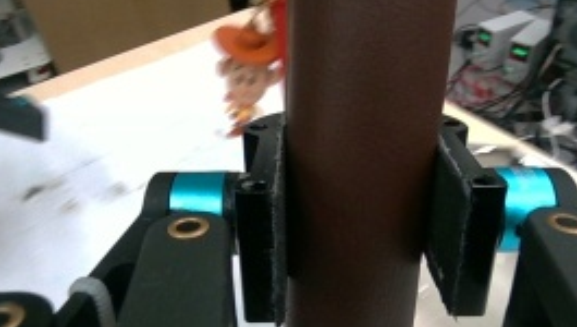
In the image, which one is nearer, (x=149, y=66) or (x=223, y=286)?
(x=223, y=286)

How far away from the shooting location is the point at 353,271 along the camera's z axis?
98mm

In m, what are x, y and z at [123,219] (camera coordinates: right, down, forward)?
(-0.122, 0.041, 0.354)

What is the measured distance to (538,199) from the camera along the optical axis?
0.277 feet

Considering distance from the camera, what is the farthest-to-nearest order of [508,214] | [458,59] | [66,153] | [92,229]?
[458,59] > [66,153] > [92,229] > [508,214]

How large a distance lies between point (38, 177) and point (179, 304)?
1.292 ft

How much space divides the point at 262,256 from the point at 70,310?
32 millimetres

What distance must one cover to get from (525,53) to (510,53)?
0.07m

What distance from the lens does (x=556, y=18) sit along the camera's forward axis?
128.3 centimetres

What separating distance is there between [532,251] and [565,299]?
12 mm

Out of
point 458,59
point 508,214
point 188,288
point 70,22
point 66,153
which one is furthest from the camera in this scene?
point 458,59

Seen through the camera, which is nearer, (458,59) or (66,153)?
(66,153)

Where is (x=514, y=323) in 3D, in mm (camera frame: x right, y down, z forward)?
(40, 28, 80)

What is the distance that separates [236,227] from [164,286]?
24 millimetres

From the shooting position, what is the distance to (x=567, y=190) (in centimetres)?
8.6

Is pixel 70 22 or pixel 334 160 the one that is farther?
pixel 70 22

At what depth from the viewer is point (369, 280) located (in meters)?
0.10

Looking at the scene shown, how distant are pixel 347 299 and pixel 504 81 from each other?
1765mm

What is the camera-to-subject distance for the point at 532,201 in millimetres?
84

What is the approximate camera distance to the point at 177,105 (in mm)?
468

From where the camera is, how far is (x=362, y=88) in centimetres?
8.8

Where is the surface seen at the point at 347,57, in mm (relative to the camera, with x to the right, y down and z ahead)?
(11, -19, 87)

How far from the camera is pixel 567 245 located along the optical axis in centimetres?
6.8
